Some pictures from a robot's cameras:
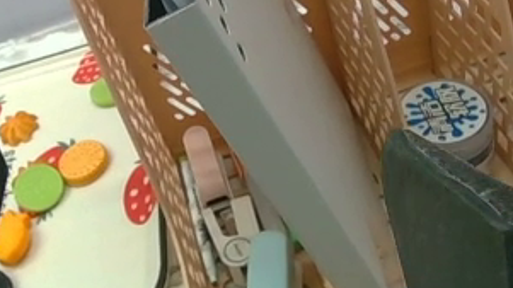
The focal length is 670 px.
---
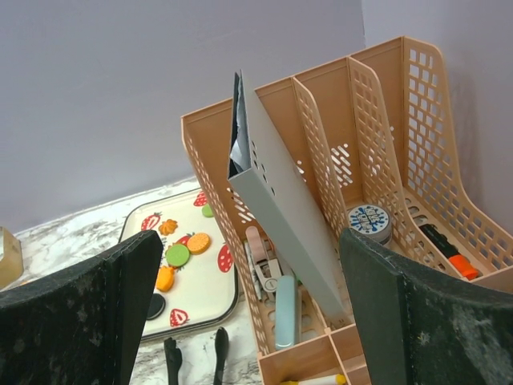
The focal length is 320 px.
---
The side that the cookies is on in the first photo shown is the left.
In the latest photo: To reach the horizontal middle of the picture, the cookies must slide right.
